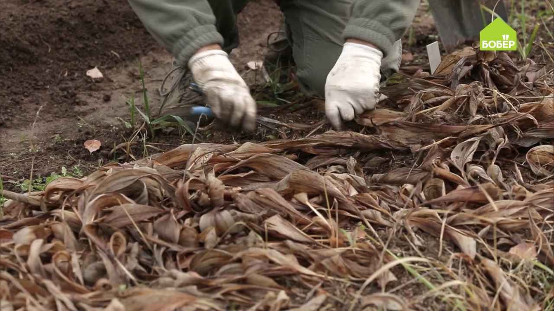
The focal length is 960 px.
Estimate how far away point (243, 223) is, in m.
1.49
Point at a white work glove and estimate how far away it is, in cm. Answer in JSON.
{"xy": [353, 83], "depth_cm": 180.3}
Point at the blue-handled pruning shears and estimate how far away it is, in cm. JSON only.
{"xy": [210, 114], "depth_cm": 198.1}
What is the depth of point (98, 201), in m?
1.51
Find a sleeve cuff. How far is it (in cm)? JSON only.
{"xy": [370, 33], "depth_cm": 183.0}
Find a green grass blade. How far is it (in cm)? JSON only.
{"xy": [146, 98], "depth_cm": 192.8}
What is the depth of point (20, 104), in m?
2.17
